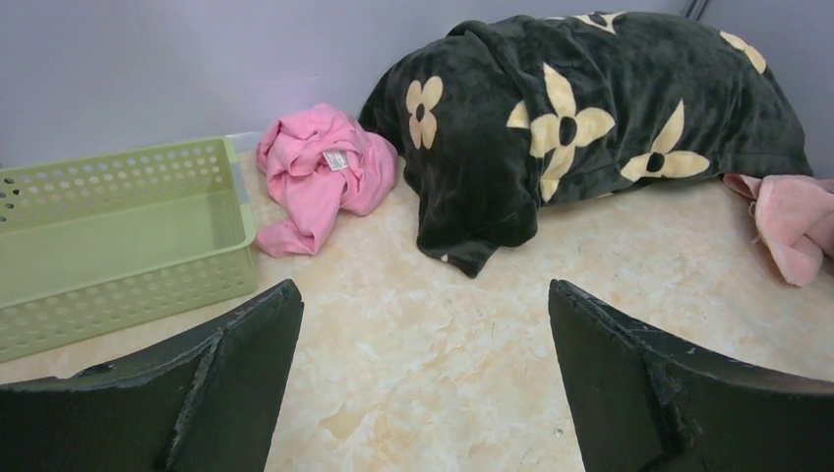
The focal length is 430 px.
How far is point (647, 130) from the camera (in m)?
0.579
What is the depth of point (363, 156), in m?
0.600
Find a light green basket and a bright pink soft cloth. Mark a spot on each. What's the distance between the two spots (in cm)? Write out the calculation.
Light green basket: pixel (129, 223), depth: about 53.2 cm
Bright pink soft cloth: pixel (311, 189), depth: about 54.9 cm
Gap in the image plane: about 23.1 cm
Depth gap = 54.9 - 53.2 = 1.7 cm
Total distance = sqrt(gap in the image plane^2 + depth gap^2) = sqrt(23.1^2 + 1.7^2) = 23.2 cm
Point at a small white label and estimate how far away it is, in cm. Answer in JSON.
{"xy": [337, 159], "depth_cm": 56.6}
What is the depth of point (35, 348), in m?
0.398
